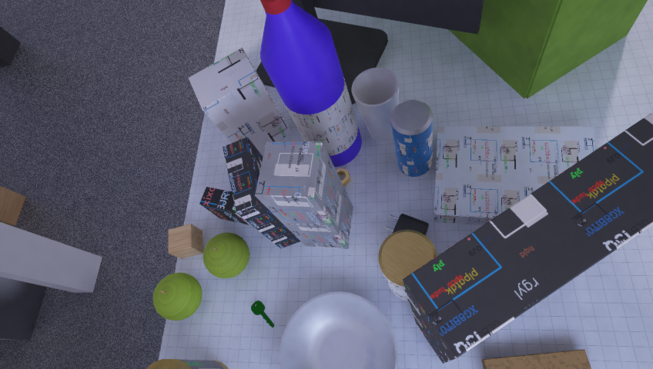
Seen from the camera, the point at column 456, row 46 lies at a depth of 71 centimeters.
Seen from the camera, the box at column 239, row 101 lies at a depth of 59 centimeters.
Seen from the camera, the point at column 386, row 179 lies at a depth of 64 centimeters.
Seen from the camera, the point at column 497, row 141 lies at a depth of 59 centimeters.
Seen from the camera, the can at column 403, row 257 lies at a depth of 46 centimeters.
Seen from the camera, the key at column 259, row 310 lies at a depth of 59 centimeters.
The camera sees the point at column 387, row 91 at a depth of 62 centimeters.
